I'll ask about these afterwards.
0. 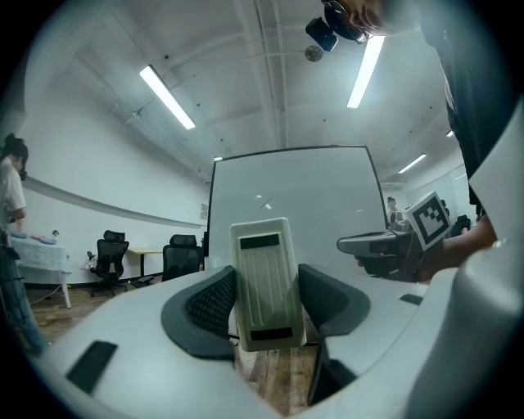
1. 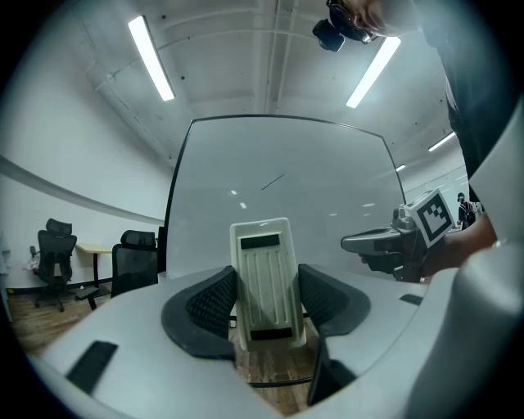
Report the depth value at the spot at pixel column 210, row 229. 0.44 m or so.
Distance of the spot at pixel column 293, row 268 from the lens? Somewhere near 0.09 m.
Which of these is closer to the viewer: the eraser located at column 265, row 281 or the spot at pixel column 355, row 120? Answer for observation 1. The eraser located at column 265, row 281 is closer to the camera.
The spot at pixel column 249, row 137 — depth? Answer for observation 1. It's roughly 0.55 m from the lens.
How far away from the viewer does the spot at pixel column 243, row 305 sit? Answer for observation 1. Looks like 0.08 m.
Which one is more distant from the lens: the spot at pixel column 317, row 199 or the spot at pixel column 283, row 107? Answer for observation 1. My answer is the spot at pixel column 283, row 107.
